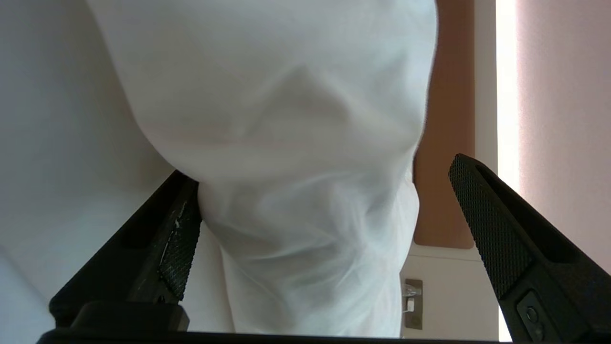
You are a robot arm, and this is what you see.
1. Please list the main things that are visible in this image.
The image shows a piece of white cloth, two black gripper fingers, a brown panel, a small metallic fitting and pale surrounding surfaces.
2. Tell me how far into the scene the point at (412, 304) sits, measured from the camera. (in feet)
The depth of the point at (412, 304) is 4.3 feet.
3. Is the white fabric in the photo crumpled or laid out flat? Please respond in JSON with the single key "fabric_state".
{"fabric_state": "crumpled"}
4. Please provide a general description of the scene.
A white, wrinkled cloth occupies the centre of the view, with a black gripper finger on either side of it. Behind it are a brown panel, a small metallic fitting and a bright vertical strip of light against pale surfaces.
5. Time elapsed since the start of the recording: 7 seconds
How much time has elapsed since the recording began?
The elapsed time since the recording began is 7 seconds.
